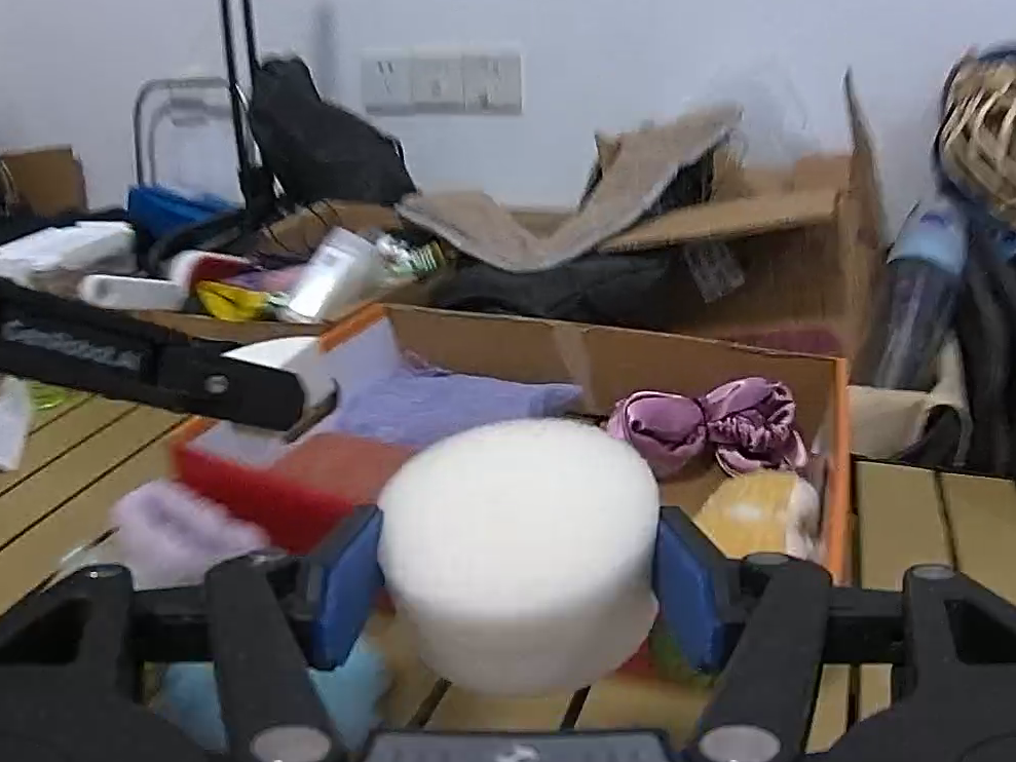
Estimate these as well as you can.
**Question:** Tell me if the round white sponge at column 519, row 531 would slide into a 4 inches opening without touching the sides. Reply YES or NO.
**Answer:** YES

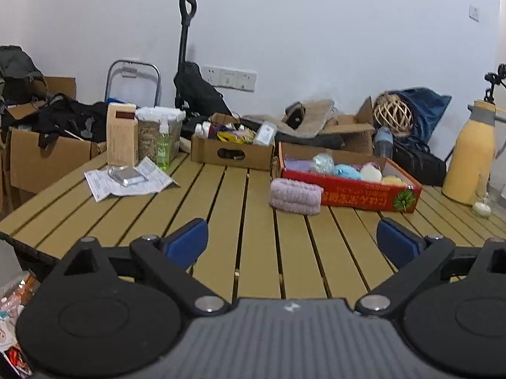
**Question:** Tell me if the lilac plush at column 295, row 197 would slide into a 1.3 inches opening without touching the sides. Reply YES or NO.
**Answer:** NO

